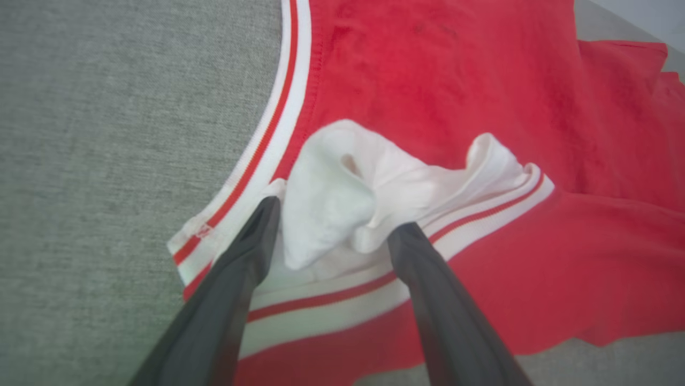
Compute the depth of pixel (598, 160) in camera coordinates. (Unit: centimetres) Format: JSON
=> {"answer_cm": 15.6}
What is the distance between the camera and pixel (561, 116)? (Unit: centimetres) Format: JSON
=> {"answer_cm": 16.6}
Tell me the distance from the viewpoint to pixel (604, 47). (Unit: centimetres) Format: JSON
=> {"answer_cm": 19.9}
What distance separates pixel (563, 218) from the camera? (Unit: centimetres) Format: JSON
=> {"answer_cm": 14.5}
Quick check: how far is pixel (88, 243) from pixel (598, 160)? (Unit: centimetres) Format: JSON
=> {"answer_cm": 26.3}
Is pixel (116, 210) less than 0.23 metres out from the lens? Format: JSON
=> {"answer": true}
